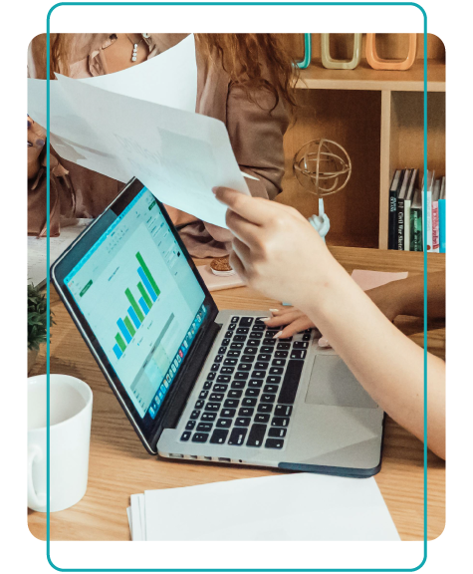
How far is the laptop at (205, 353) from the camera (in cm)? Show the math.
Endpoints: (83, 229), (371, 476)
Real span ≈ 38.0 cm
Span in the image = √((371 − 83)² + (476 − 229)²) = 379 px
Focal length ≈ 590 px
Distance from the camera = focal length × real span / span in the image = 590 × 38.0 / 379 = 59.2 cm
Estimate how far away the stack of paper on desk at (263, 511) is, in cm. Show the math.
Endpoints: (128, 507), (388, 507)
Real span ≈ 21.8 cm
Span in the image = 388 − 128 = 260 px
Distance from the camera = focal length × real span / span in the image = 590 × 21.8 / 260 = 49.5 cm
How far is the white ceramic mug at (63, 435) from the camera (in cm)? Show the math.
Endpoints: (59, 374), (59, 511)
Real span ≈ 11.7 cm
Span in the image = 511 − 374 = 137 px
Distance from the camera = focal length × real span / span in the image = 590 × 11.7 / 137 = 50.4 cm
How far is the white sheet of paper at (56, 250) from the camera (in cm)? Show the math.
Endpoints: (82, 218), (30, 283)
Real span ≈ 11.2 cm
Span in the image = √((82 − 30)² + (283 − 218)²) = 83 px
Distance from the camera = focal length × real span / span in the image = 590 × 11.2 / 83 = 79.6 cm
